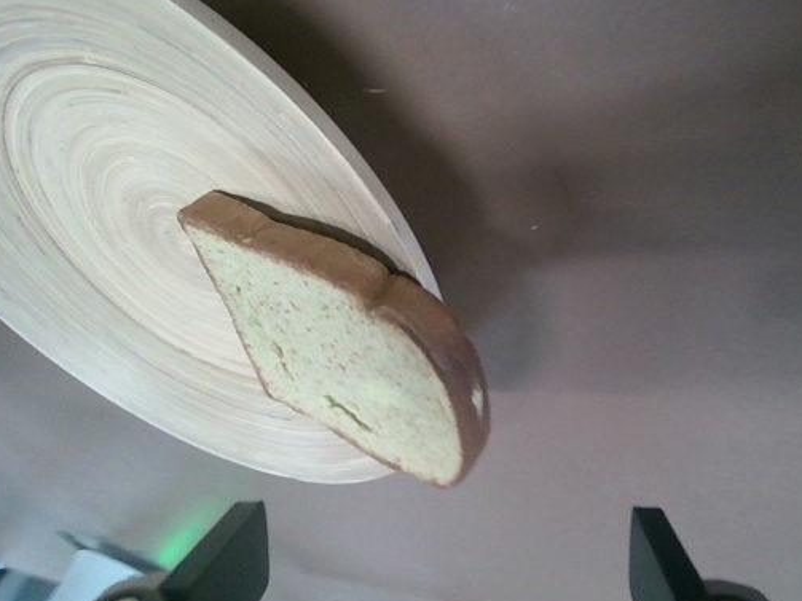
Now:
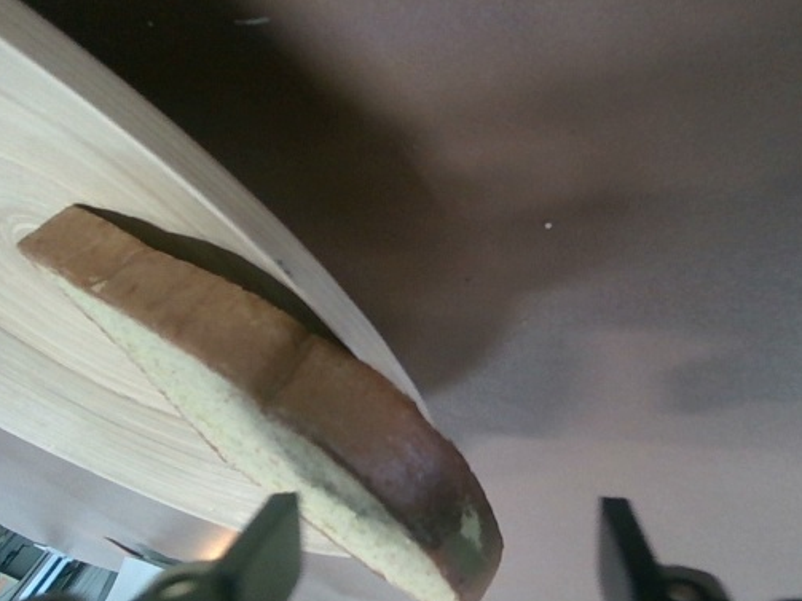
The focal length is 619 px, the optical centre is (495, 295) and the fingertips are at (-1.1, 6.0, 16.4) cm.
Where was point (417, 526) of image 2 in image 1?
[450, 384]
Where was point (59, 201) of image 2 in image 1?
[202, 187]
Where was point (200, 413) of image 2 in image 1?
[280, 342]
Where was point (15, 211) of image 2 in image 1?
[158, 192]
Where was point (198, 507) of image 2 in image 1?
[224, 449]
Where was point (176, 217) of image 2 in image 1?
[296, 200]
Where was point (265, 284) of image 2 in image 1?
[360, 244]
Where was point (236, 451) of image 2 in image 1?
[300, 373]
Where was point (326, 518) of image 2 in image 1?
[365, 417]
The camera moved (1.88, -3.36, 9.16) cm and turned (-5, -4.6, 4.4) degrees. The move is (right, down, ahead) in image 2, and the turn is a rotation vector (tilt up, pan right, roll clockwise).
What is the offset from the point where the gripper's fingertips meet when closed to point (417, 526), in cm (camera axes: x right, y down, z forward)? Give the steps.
Same point in image 1: (450, 384)
Lens distortion: small
Without the rotation = (450, 384) rotated by (5, 4.6, -4.4) degrees = (505, 331)
Parallax in y = 331 - 526 = -195 px
Pixels from centre = 331 - 295 = 36 px
Depth = (focal length · move down - pixels from centre · move ahead) / parallax = (619 · (-3.36) - 36 · 9.16) / (-195) = (-2079.84 - 329.76) / (-195) = -2409.6 / (-195) = 12.4 cm
Right of the camera = (x - centre x) · depth / focal length = (417 - 495) · 12.4 / 619 = -1.6 cm
Down from the camera = (y - centre y) · depth / focal length = (526 - 295) · 12.4 / 619 = 4.6 cm
From the fingertips = (right, down, depth) - fingertips = (-1.6, 4.6, 12.4) - (-1.1, 6.0, 16.4) = (-0.5, -1.4, -4.0) cm
Between the fingers? maybe
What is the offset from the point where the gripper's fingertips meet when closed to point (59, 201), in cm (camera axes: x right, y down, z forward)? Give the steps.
Same point in image 1: (202, 187)
Lens distortion: small
Without the rotation = (202, 187) rotated by (5, 4.6, -4.4) degrees = (247, 156)
Parallax in x = 247 - 59 = 188 px
Pixels from centre = 247 - 495 = -248 px
Depth = (focal length · move right - pixels from centre · move ahead) / parallax = (619 · 1.88 - (-248) · 9.16) / 188 = (1163.72 - (-2271.68)) / 188 = 3435.4 / 188 = 18.3 cm
Right of the camera ≈ -13.1 cm
Down from the camera ≈ -2.8 cm
From the fingertips = (right, down, depth) - fingertips = (-13.1, -2.8, 18.3) - (-1.1, 6.0, 16.4) = (-12.0, -8.8, 1.9) cm
Between the fingers? no
